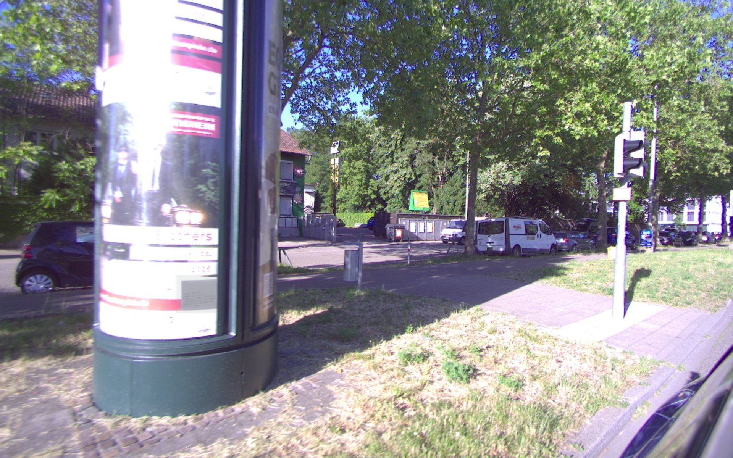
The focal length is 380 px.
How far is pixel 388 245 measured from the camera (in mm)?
25831

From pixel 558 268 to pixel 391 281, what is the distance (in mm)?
5786

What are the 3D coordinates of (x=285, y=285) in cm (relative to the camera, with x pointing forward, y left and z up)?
(833, 168, -128)

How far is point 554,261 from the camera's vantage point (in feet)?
46.5

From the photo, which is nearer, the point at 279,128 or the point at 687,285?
the point at 279,128

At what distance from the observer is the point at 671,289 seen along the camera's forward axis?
27.5 ft

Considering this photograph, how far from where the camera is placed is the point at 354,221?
54.6 metres

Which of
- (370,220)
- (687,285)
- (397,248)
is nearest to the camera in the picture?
(687,285)

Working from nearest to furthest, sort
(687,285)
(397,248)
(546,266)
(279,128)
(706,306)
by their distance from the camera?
(279,128) → (706,306) → (687,285) → (546,266) → (397,248)

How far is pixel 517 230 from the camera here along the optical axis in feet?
57.7

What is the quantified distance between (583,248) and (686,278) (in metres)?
12.1

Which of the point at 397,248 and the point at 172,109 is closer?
the point at 172,109

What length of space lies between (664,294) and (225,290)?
913 cm

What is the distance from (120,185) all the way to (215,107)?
0.90 m

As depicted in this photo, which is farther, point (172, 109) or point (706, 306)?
point (706, 306)

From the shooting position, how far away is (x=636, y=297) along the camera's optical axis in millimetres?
7939

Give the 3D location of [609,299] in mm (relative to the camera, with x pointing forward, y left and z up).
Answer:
(7703, -5050, -1455)

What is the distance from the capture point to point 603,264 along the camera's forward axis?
13.1 meters

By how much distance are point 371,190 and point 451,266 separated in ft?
129

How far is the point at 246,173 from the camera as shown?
299 centimetres

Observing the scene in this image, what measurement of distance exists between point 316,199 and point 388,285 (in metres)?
60.5

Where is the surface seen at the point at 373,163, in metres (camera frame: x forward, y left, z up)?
(59.00, -1.80, 9.16)

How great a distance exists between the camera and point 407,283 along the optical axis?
8642 millimetres
